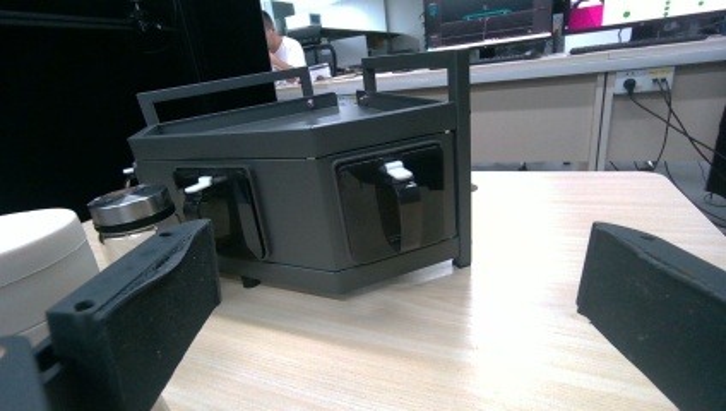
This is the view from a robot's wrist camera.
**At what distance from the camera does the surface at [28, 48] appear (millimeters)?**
1138

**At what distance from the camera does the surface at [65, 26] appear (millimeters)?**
1212

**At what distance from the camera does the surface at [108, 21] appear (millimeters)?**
1330

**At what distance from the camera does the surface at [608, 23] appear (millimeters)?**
2184

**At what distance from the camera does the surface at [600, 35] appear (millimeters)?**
2235

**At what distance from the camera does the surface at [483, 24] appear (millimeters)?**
1844

